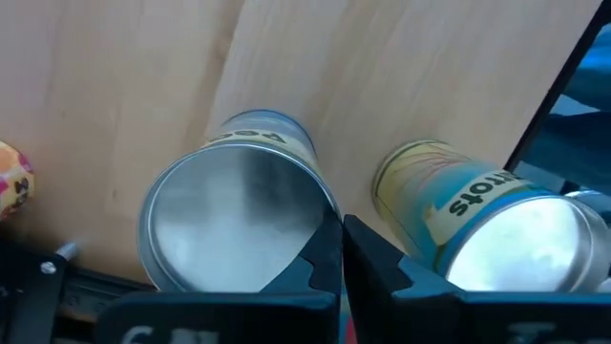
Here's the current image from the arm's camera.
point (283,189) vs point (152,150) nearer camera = Point (283,189).
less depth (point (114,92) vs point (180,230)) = Point (180,230).
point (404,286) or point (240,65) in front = Point (404,286).
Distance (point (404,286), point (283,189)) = 6.5 cm.
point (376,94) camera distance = 18.9 cm.
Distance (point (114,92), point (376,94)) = 18.1 cm.
